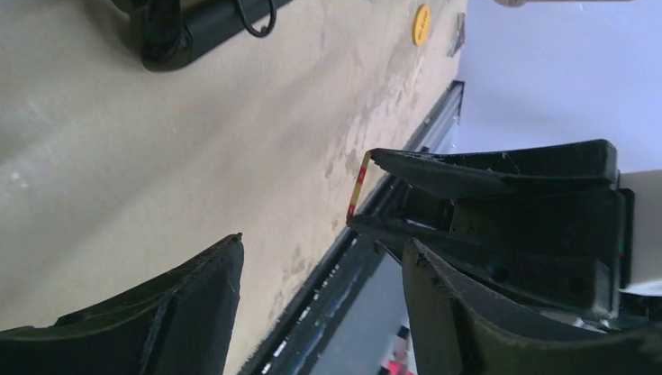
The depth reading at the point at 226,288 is 4.9 inches.
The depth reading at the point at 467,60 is 28.2 inches.
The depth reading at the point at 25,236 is 6.4 inches.
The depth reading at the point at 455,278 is 3.9 inches.
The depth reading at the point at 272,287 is 14.1 inches.
